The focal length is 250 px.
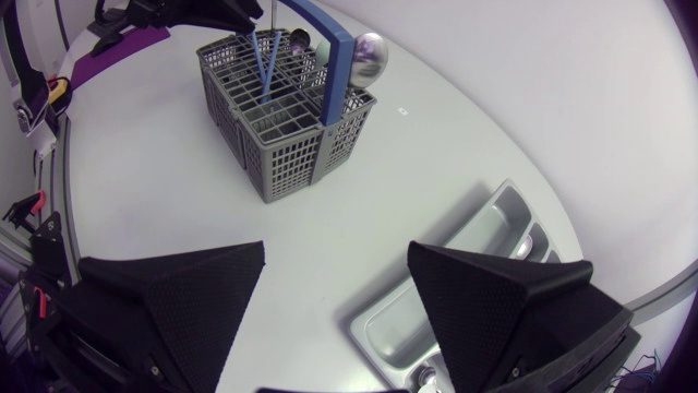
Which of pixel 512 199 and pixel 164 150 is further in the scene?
pixel 512 199

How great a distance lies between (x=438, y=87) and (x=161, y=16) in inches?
23.82

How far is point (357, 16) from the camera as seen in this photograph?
708 mm

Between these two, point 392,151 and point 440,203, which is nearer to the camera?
point 440,203

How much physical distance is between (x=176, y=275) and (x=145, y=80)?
0.56 metres

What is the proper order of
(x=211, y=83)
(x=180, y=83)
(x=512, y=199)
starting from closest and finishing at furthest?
(x=211, y=83), (x=512, y=199), (x=180, y=83)

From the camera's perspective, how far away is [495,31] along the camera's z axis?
439mm

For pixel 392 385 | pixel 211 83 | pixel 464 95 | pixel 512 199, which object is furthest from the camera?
pixel 464 95

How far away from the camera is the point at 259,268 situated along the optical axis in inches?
3.83

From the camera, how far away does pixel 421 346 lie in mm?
229

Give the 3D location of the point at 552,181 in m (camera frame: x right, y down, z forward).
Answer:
(0.601, -0.006, 0.505)

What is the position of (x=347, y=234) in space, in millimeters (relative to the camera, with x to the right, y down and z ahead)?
(11, 64, 311)

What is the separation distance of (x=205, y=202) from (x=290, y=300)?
0.16m

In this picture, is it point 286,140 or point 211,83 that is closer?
point 286,140

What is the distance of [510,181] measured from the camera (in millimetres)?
357

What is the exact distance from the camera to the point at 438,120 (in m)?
0.49

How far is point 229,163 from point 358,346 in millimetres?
291

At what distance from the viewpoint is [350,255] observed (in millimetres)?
296

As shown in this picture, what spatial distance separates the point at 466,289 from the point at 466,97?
66.2 cm

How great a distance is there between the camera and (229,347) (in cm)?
6.7

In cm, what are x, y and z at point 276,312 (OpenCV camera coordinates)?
(-6.9, 14.2, 24.1)

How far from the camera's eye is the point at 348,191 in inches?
13.56

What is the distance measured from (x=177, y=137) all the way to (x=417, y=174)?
1.289ft
